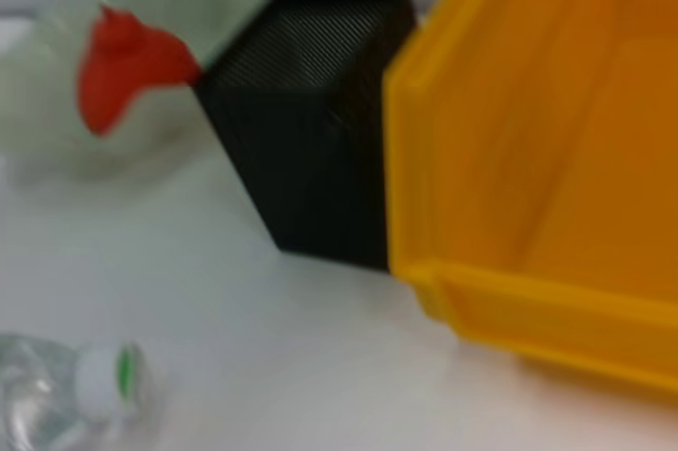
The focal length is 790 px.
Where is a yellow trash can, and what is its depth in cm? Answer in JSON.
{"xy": [533, 122], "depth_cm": 33.8}
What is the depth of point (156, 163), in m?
0.501
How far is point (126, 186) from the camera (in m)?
0.493
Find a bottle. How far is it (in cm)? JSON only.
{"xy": [11, 407], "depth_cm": 33.1}
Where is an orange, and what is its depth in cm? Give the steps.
Pixel: (122, 64)
Edges: (77, 86), (167, 32)
Size in pixels = √((167 - 77)² + (86 - 32)²) = 105 px
Actual size ≈ 6.6 cm
Depth = focal length · actual size / size in pixels = 790 · 6.6 / 105 = 49.7 cm
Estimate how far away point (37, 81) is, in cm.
56.3
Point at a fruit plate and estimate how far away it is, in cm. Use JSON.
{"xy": [21, 97], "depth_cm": 54.9}
